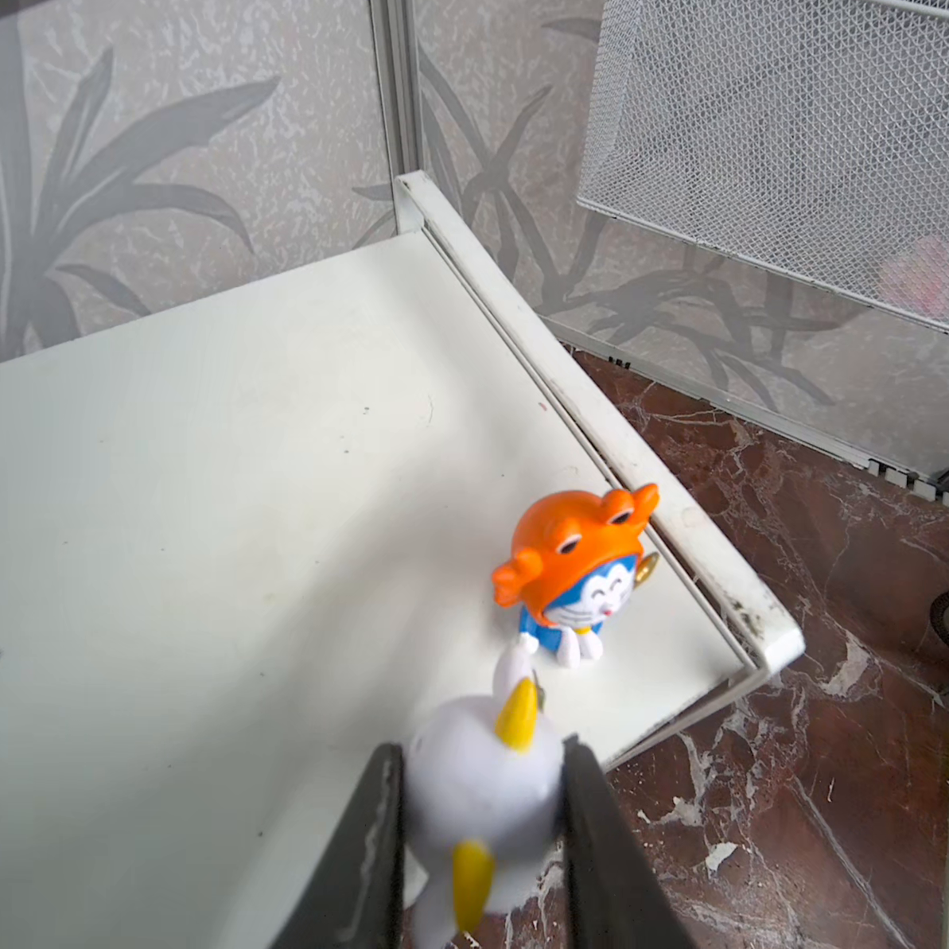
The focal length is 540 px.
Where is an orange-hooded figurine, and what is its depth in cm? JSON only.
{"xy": [573, 569], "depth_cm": 10.8}
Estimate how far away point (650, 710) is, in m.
0.133
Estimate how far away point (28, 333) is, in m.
0.398
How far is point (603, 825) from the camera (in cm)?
7.2
